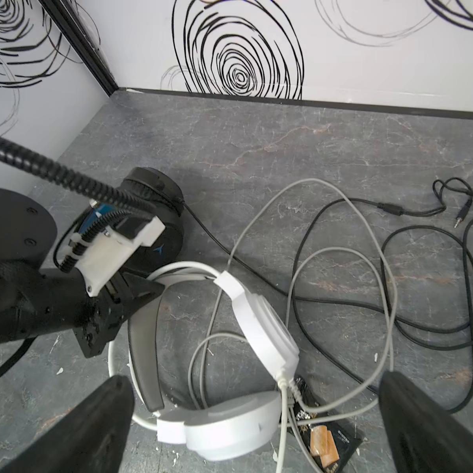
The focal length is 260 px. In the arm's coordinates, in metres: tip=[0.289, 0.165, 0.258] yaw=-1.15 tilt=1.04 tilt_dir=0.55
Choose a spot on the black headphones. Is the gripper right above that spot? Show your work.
Black headphones: at (146, 183)
Spot straight below the gripper: (298, 401)
Error right in the picture ≈ -0.194 m
Error up in the picture ≈ 0.264 m
Picture right, in the arm's axes = (cos(yaw), sin(yaw)) = (cos(-1.15), sin(-1.15)) = (0.408, -0.913)
Picture up, in the arm's axes = (-sin(yaw), cos(yaw)) = (0.913, 0.408)
Move = error right × picture right + error up × picture up = -0.194 × (0.408, -0.913) + 0.264 × (0.913, 0.408) = (0.162, 0.285) m
Target = tip + move = (0.289, 0.165) + (0.162, 0.285) = (0.451, 0.450) m
Distance to move = √(0.162² + 0.285²) = 0.328 m
Lined up (within 0.02 m)? 0.328 ≥ 0.02, so no
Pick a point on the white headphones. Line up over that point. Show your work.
White headphones: at (225, 431)
Spot straight below the gripper: (298, 401)
Error right in the picture ≈ -0.061 m
Error up in the picture ≈ -0.021 m
Picture right, in the arm's axes = (cos(yaw), sin(yaw)) = (cos(-1.15), sin(-1.15)) = (0.408, -0.913)
Picture up, in the arm's axes = (-sin(yaw), cos(yaw)) = (0.913, 0.408)
Move = error right × picture right + error up × picture up = -0.061 × (0.408, -0.913) + (-0.021) × (0.913, 0.408) = (-0.044, 0.047) m
Target = tip + move = (0.289, 0.165) + (-0.044, 0.047) = (0.245, 0.212) m
Distance to move = √((-0.044)² + 0.047²) = 0.064 m
Lined up already (within 0.02 m)? 0.064 ≥ 0.02, so no
